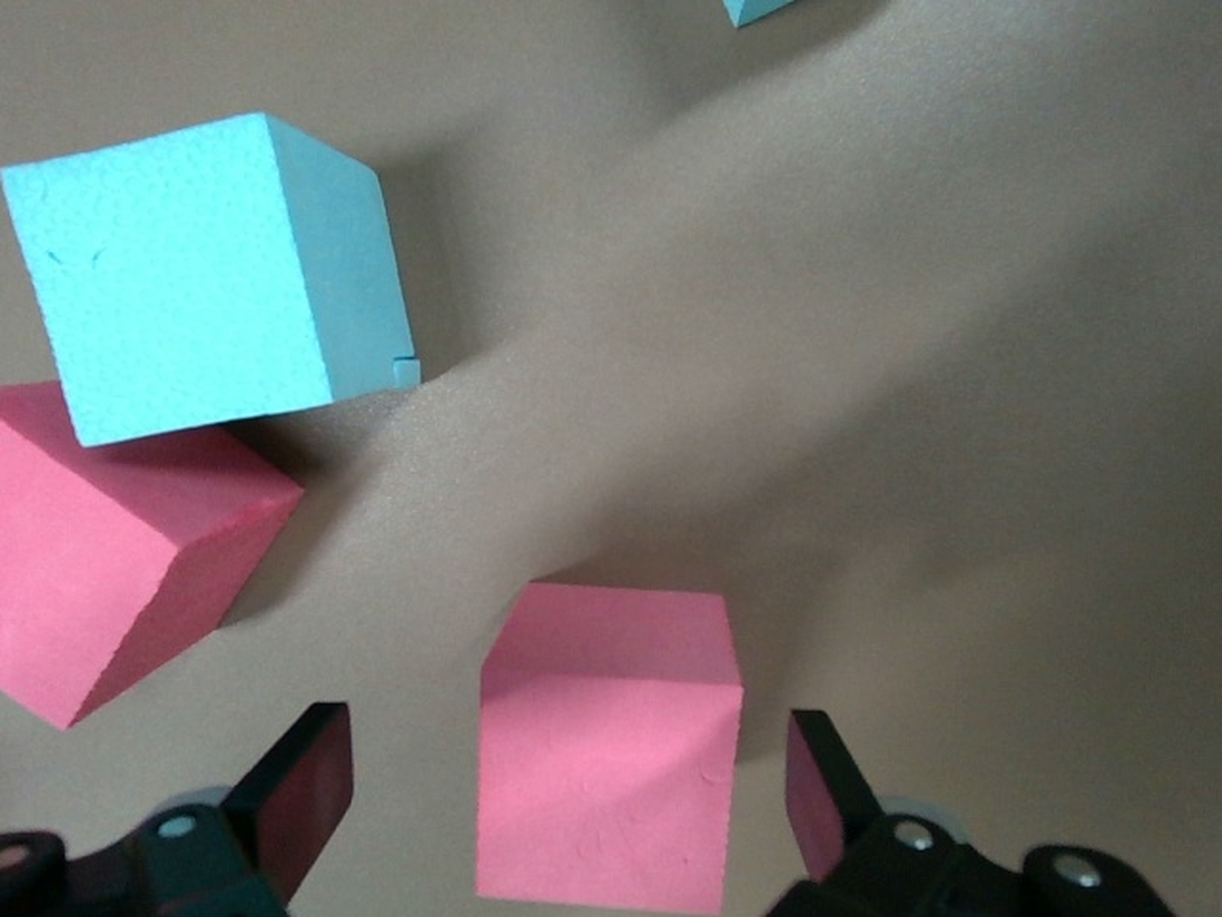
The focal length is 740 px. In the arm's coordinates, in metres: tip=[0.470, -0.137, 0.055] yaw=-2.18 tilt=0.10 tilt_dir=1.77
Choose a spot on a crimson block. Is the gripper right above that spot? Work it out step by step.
Crimson block: at (608, 765)
Where the gripper would land: (573, 736)
Error right in the picture ≈ 0.007 m
Error up in the picture ≈ -0.007 m
Picture right, in the arm's axes = (cos(yaw), sin(yaw)) = (cos(-2.18), sin(-2.18)) = (-0.572, -0.820)
Picture up, in the arm's axes = (-sin(yaw), cos(yaw)) = (0.820, -0.572)
Move = error right * picture right + error up * picture up = 0.007 * (-0.572, -0.820) + (-0.007) * (0.820, -0.572) = (-0.010, -0.002) m
Target = tip + move = (0.470, -0.137) + (-0.010, -0.002) = (0.460, -0.139) m
Distance to move = sqrt((-0.010)^2 + (-0.002)^2) = 0.010 m
Lined up (within 0.02 m)? 0.010 < 0.02, so yes
